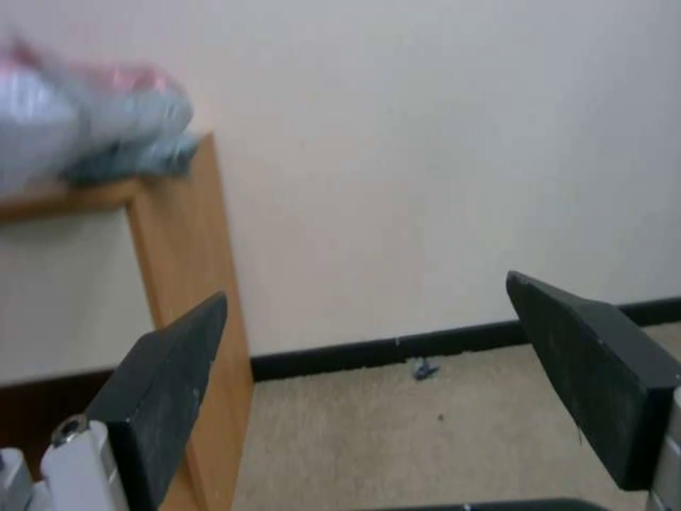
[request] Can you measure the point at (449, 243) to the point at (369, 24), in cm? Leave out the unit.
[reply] 39.0
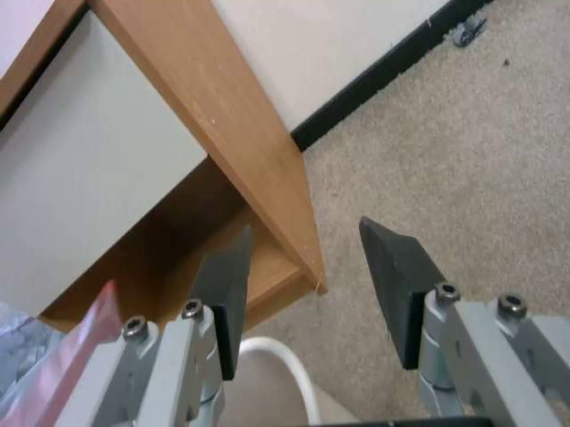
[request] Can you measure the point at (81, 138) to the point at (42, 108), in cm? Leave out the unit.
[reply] 3.8
